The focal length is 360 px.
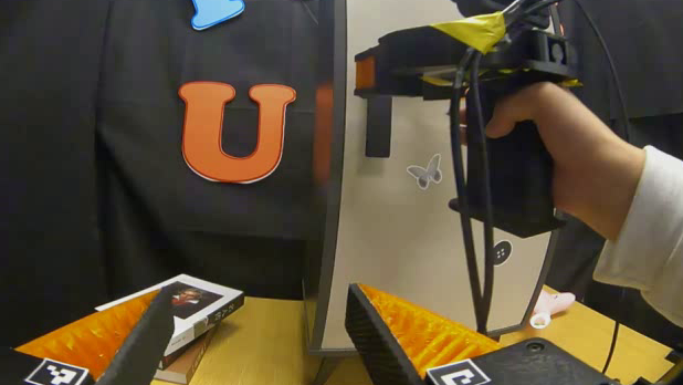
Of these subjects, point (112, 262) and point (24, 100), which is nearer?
point (24, 100)

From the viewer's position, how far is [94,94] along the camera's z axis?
28.76 inches

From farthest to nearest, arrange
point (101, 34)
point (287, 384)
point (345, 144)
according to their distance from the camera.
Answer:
1. point (101, 34)
2. point (287, 384)
3. point (345, 144)

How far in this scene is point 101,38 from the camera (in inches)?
28.01

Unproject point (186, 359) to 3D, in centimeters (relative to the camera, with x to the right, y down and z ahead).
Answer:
(-24.4, 34.2, 51.1)

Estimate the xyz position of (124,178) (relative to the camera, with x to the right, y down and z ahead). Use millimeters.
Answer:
(-571, -24, 811)

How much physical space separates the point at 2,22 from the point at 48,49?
0.153m

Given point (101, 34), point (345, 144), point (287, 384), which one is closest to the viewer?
point (345, 144)

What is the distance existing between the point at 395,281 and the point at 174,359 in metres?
0.391

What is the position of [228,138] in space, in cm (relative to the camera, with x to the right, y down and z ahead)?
(-28.4, -15.0, 84.4)

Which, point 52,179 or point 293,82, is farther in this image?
point 293,82

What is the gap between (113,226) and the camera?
832 mm

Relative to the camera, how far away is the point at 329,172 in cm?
43.6

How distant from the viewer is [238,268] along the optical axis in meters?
0.891

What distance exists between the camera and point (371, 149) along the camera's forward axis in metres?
0.414

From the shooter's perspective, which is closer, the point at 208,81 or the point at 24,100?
the point at 24,100

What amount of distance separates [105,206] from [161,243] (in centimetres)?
20.2

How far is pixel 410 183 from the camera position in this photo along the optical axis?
44.8 cm

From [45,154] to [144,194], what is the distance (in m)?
0.290

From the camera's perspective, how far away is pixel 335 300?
473 millimetres

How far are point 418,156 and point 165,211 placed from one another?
0.692m

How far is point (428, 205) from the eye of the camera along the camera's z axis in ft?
1.497

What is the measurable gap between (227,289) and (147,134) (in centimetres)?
49.9
